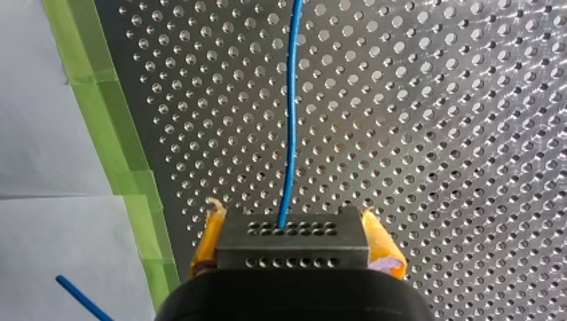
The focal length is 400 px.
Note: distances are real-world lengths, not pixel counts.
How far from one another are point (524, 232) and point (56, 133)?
1.541 feet

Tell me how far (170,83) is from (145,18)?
59 millimetres

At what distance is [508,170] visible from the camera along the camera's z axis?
361mm

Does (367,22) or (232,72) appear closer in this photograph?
(367,22)

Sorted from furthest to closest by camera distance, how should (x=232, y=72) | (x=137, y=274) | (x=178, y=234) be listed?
(x=137, y=274) > (x=178, y=234) > (x=232, y=72)

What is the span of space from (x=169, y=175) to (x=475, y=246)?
0.31 m

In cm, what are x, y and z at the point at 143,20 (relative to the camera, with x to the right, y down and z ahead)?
(-12.4, -13.2, 35.4)

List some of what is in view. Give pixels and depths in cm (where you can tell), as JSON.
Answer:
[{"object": "connector", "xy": [292, 248]}, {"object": "perforated table", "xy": [433, 134], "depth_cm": 36.0}]

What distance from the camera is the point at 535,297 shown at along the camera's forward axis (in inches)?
16.03

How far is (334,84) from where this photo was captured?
35.4 cm

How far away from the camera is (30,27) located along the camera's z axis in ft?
1.22

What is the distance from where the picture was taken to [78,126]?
1.329 feet

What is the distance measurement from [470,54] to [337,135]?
0.13 metres

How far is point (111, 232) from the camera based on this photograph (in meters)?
0.45

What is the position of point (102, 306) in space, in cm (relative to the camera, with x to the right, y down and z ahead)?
(-23.0, 17.0, 50.9)

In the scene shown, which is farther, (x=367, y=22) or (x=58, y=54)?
(x=58, y=54)

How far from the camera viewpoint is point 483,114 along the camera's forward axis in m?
0.34

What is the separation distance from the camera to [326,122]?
0.37 m
